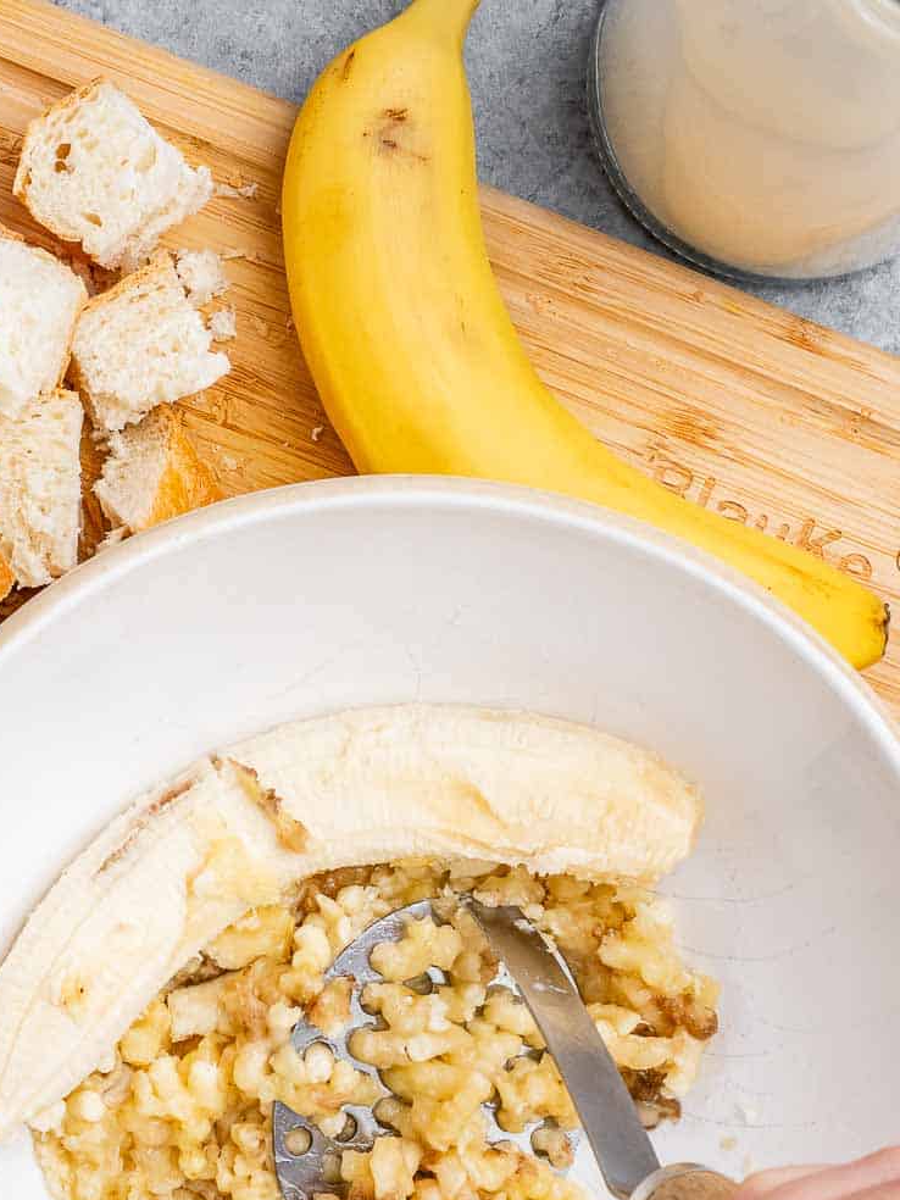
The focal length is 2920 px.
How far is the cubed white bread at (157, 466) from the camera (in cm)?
68.7
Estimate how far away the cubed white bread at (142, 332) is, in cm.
68.4
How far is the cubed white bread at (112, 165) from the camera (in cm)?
68.1
